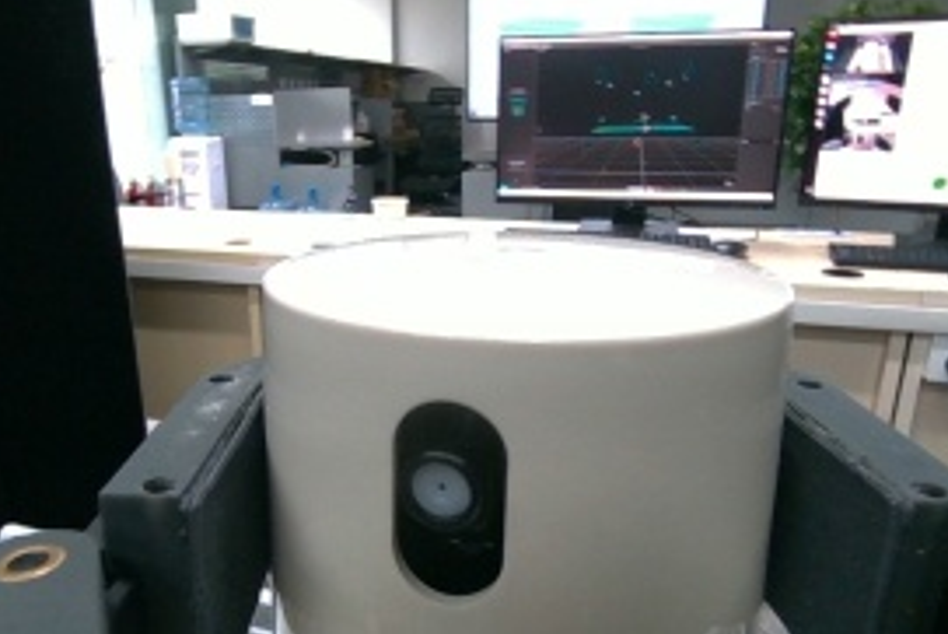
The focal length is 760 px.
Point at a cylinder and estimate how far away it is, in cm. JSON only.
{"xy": [522, 383], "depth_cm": 6.3}
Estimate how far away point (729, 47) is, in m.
1.504
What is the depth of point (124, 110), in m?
4.645
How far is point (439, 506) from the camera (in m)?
0.068
